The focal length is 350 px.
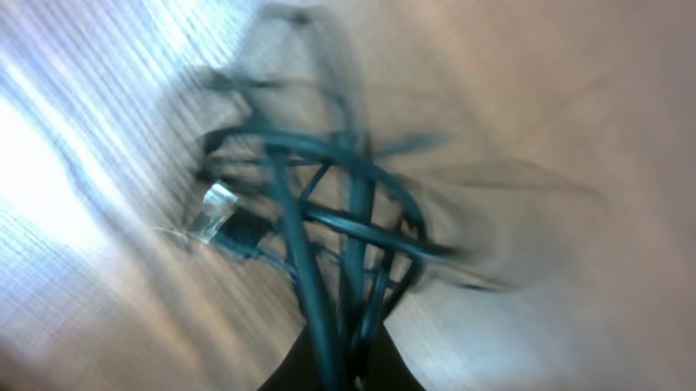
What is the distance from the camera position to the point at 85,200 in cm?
20.9

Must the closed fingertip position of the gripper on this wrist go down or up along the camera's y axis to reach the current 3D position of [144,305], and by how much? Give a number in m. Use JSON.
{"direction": "down", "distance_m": 0.036}

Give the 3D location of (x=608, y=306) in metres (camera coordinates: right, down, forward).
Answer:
(0.215, 0.092, 0.289)

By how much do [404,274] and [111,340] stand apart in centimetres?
19.5

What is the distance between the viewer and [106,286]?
0.216m

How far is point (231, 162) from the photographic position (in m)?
0.222

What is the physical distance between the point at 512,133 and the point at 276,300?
0.675 ft

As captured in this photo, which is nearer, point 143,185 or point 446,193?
point 143,185

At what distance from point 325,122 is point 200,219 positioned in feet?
0.333

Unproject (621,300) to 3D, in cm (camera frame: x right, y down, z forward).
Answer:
(22.8, 8.7, 29.1)

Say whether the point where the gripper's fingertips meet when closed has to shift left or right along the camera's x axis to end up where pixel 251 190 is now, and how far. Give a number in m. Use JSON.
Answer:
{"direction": "left", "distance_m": 0.061}

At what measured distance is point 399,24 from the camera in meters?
0.234

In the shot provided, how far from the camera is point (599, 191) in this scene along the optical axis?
0.276m

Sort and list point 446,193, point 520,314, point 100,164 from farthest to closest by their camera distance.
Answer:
1. point 520,314
2. point 446,193
3. point 100,164

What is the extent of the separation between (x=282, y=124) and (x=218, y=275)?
0.106 metres

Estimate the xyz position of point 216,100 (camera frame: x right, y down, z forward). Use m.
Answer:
(-0.081, -0.059, 0.217)

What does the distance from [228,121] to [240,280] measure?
0.339 ft

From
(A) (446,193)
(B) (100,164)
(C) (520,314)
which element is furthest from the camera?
(C) (520,314)

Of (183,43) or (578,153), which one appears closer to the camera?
(183,43)

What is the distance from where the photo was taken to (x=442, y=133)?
0.247 meters

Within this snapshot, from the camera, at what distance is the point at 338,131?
0.233 metres

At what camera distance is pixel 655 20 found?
27.0 centimetres

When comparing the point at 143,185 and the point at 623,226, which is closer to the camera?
the point at 143,185

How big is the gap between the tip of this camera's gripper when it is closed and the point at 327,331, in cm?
1.9

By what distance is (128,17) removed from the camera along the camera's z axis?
204mm

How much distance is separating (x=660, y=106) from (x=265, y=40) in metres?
0.308

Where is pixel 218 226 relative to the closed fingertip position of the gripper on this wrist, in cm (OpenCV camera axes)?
(-8.2, -1.5, 12.9)
